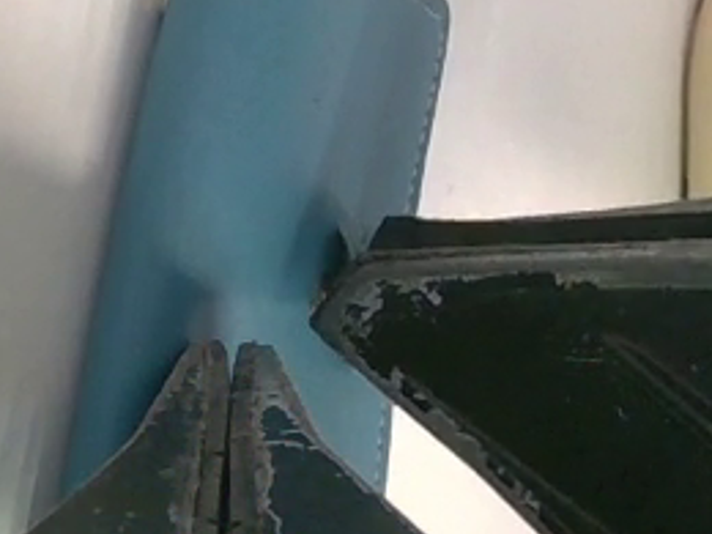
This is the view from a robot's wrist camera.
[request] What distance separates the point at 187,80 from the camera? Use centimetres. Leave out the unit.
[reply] 14.3
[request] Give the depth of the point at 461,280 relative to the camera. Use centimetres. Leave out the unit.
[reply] 15.5
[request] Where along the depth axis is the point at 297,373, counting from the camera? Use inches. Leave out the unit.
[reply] 6.5
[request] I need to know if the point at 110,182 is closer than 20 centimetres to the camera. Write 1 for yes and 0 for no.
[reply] 1
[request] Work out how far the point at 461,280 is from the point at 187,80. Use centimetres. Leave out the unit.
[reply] 4.4
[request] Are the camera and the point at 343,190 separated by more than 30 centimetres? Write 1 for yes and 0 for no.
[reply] 0
